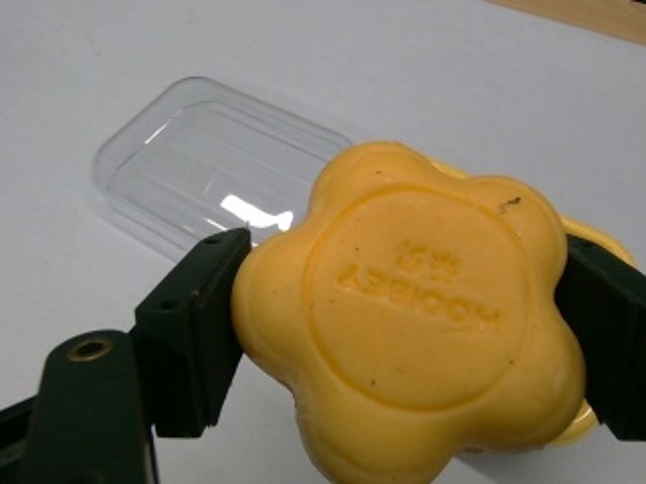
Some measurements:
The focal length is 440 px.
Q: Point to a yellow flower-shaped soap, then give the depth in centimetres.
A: (412, 313), 6.0 cm
